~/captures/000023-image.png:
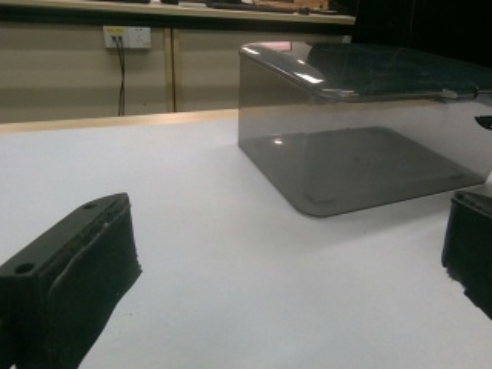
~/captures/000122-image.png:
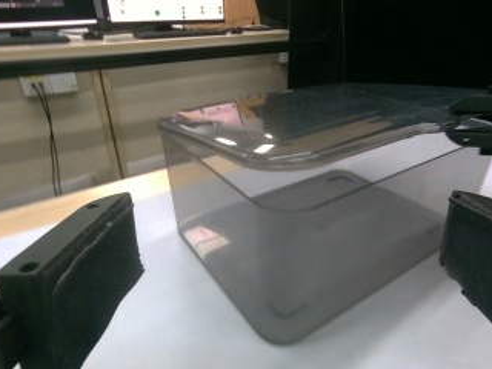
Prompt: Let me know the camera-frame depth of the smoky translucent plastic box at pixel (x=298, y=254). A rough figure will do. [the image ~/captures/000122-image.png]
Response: The depth is 17 centimeters.

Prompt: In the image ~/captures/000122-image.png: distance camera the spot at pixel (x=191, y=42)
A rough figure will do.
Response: 142 centimeters from the camera.

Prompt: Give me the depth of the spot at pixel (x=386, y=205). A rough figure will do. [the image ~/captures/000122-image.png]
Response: Approximately 19 centimeters.

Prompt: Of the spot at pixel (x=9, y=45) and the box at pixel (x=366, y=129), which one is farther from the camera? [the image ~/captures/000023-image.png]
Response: That would be the spot at pixel (x=9, y=45).

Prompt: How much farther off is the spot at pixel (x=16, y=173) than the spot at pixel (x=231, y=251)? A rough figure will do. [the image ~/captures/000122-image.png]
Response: About 103 centimeters.

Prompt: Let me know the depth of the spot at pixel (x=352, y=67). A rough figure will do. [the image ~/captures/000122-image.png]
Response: Around 141 centimeters.

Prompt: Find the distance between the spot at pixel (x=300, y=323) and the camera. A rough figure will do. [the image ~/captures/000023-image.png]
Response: 18 centimeters, roughly.

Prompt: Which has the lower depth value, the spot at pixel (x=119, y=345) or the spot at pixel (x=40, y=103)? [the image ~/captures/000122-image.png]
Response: Closer: the spot at pixel (x=119, y=345)

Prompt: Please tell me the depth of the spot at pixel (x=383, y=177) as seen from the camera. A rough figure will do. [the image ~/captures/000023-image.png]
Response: About 26 centimeters from the camera.

